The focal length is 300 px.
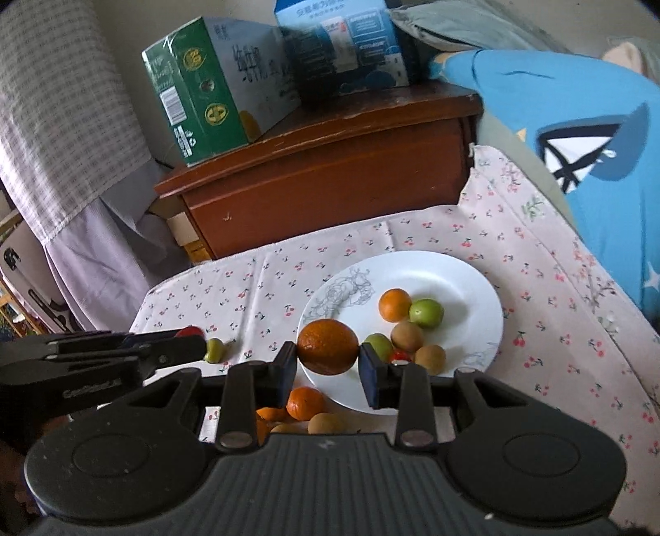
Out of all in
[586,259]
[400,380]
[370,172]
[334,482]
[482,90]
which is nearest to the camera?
[334,482]

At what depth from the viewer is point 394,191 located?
17.07 inches

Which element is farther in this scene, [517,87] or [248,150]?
[248,150]

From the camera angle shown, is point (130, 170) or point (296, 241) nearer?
point (296, 241)

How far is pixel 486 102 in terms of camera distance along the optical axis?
0.307 m

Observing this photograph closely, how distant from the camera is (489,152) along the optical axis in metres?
0.330

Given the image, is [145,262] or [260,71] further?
[145,262]

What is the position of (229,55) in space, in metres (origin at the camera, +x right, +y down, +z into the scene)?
(-0.132, -0.303, 0.325)

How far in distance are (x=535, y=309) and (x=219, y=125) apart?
1.454 feet

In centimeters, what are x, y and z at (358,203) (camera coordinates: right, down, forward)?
(4.8, -11.0, 45.0)

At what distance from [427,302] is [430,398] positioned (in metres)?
0.215

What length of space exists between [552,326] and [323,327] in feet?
0.792

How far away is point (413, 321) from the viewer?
0.279 m

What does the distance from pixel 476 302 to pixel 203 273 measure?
42.1 centimetres

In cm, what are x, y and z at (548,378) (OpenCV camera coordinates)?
(19.0, 8.7, 20.1)

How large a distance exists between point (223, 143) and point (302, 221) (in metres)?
0.172

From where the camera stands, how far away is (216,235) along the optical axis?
0.494 meters

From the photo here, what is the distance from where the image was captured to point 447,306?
299 mm

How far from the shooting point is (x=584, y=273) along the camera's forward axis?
0.188 m

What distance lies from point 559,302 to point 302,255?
342 millimetres

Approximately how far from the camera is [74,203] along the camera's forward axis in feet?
1.598

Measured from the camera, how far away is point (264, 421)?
247 millimetres

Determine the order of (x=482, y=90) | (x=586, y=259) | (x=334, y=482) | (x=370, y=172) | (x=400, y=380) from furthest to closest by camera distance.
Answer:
(x=370, y=172), (x=482, y=90), (x=586, y=259), (x=400, y=380), (x=334, y=482)
